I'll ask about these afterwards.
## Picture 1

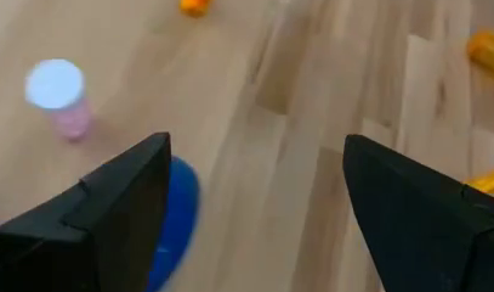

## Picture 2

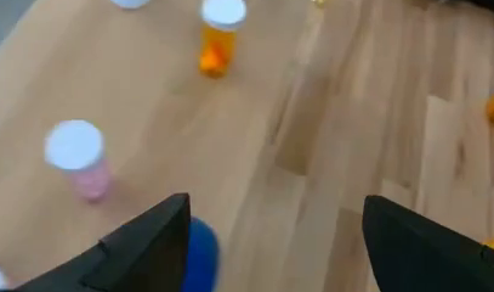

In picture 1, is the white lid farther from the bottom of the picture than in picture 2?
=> yes
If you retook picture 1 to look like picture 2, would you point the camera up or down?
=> up
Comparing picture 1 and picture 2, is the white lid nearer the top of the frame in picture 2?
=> no
